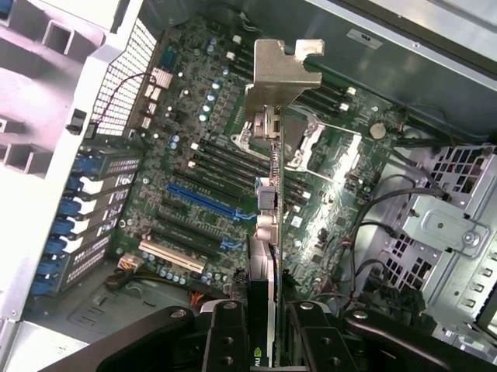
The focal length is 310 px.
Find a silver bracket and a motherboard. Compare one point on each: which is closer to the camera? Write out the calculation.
Silver bracket: at (436, 222), depth: about 31.2 cm
Motherboard: at (187, 221), depth: about 39.2 cm
Depths: 31.2 < 39.2
Closer to the camera: silver bracket
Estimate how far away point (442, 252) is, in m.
0.32
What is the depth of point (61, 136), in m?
0.23
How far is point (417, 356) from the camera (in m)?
0.08
